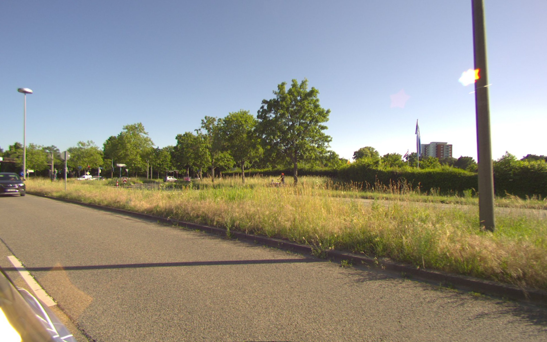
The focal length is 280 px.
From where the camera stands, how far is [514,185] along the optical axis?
20.8 m

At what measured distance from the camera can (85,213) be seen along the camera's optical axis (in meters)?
10.8

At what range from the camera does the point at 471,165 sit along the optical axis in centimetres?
6657

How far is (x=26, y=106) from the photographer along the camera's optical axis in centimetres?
3642

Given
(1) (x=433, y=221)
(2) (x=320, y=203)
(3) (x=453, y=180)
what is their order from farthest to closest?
(3) (x=453, y=180), (2) (x=320, y=203), (1) (x=433, y=221)

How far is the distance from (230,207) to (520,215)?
21.7 feet

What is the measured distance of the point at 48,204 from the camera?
14155mm

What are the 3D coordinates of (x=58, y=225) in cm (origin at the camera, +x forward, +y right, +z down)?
(825, -612, 157)

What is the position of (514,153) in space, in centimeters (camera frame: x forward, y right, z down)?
(2118, 1831, -122)

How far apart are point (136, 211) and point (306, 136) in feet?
82.4

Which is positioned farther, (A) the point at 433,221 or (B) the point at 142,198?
(B) the point at 142,198

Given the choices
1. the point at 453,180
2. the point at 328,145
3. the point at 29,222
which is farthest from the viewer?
the point at 328,145

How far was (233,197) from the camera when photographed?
978 cm

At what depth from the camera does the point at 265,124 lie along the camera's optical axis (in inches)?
1231

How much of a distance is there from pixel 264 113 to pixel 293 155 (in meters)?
5.98

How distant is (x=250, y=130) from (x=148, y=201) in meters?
23.9

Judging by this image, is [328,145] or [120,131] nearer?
[328,145]

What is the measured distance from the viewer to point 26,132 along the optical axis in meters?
36.4

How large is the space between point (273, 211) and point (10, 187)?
22124 millimetres

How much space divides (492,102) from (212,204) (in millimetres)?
7227

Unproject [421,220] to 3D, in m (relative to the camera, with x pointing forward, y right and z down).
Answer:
(5.20, 2.79, 0.90)

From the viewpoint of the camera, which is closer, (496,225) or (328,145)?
(496,225)

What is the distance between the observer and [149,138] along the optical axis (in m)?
68.5
